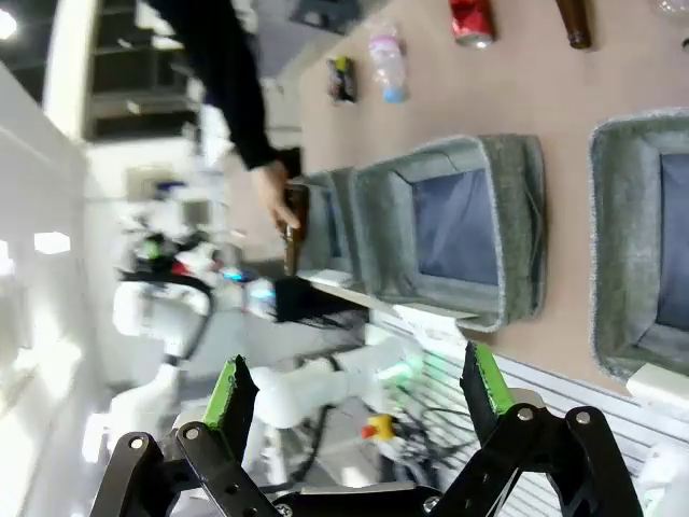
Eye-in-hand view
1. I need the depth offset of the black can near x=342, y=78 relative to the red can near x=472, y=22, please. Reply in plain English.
Measured from the camera, the black can near x=342, y=78 sits behind the red can near x=472, y=22 by 33.9 cm.
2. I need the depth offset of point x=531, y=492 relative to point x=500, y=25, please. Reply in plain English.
Measured from the camera, point x=531, y=492 sits behind point x=500, y=25 by 19.7 cm.
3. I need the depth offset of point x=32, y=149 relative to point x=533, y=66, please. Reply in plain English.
Measured from the camera, point x=32, y=149 sits behind point x=533, y=66 by 254.0 cm.
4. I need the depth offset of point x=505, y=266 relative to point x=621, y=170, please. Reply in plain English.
Measured from the camera, point x=505, y=266 sits behind point x=621, y=170 by 10.1 cm.
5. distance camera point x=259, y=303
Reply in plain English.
Point x=259, y=303 appears at a camera distance of 195.5 cm.
